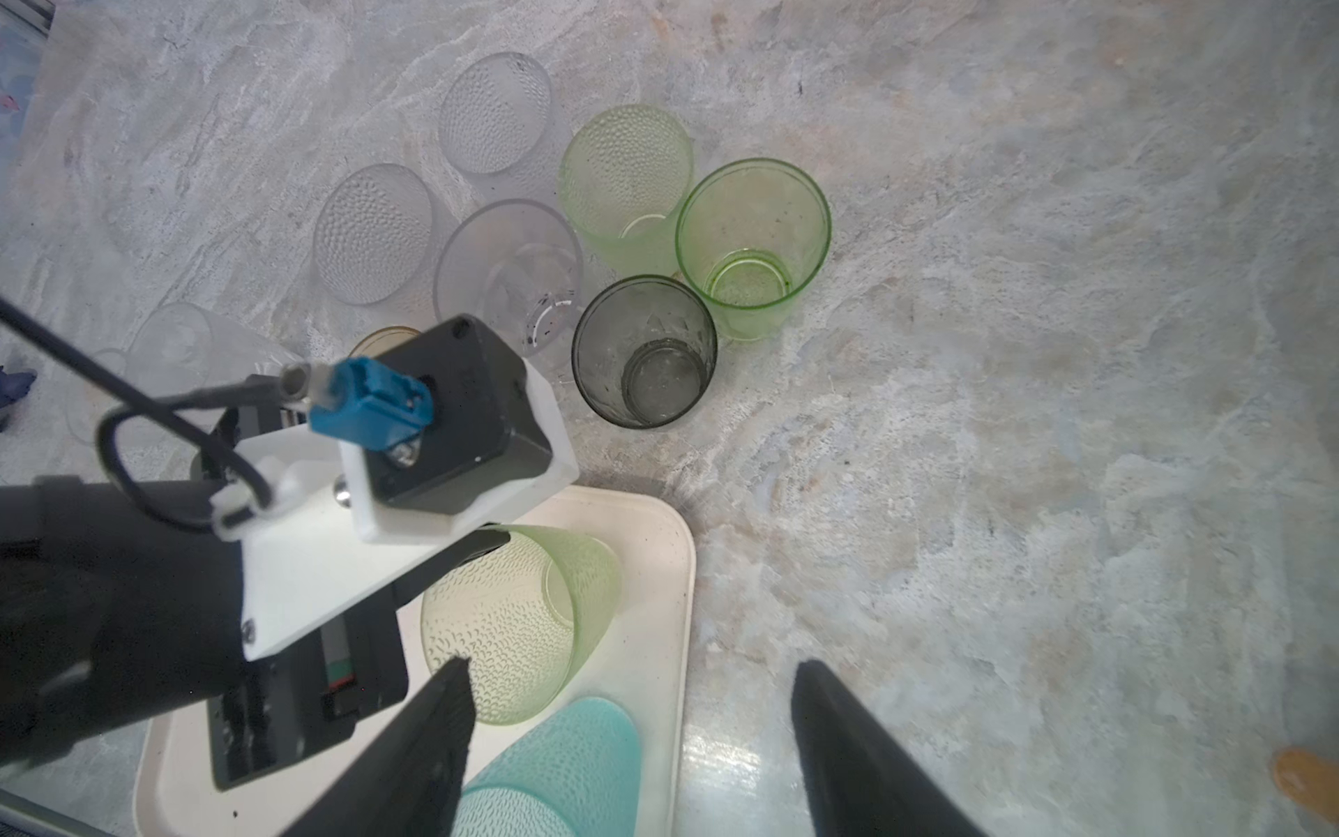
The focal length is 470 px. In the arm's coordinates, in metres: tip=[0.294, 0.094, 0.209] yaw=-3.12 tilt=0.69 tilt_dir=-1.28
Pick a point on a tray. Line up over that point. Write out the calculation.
Tray: at (634, 667)
Going straight down, the gripper lands at: (701, 571)
Error right in the picture ~ -0.041 m
Error up in the picture ~ -0.052 m
Picture right, in the arm's axes = (cos(yaw), sin(yaw)) = (cos(-3.12), sin(-3.12)) = (-1.000, -0.022)
Picture up, in the arm's axes = (-sin(yaw), cos(yaw)) = (0.022, -1.000)
Move = error right * picture right + error up * picture up = -0.041 * (-1.000, -0.022) + (-0.052) * (0.022, -1.000) = (0.040, 0.053) m
Goal = tip + move = (0.294, 0.094) + (0.040, 0.053) = (0.334, 0.147) m
Length of the move = sqrt(0.040**2 + 0.053**2) = 0.066 m
Lined up before the move (within 0.02 m)? 0.066 >= 0.02, so no
